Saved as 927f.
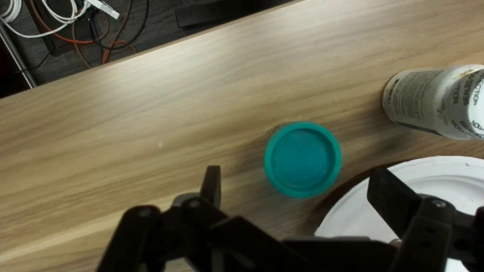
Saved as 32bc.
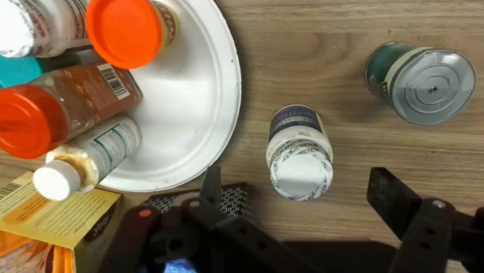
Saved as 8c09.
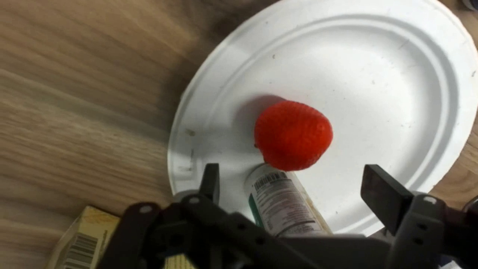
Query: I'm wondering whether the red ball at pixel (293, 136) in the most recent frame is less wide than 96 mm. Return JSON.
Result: {"estimate": true}
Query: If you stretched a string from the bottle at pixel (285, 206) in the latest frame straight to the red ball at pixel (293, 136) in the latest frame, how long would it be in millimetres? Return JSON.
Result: {"estimate_mm": 46}
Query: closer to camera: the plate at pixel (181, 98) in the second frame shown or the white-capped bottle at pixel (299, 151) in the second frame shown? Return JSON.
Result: {"estimate": "white-capped bottle"}
